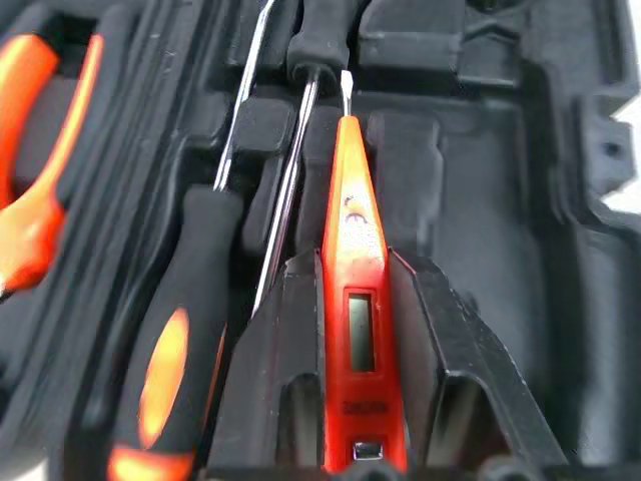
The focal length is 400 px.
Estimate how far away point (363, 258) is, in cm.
9.0
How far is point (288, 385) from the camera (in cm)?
5.7
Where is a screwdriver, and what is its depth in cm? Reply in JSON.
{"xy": [364, 406], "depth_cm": 7.8}
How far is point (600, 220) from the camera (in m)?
0.103
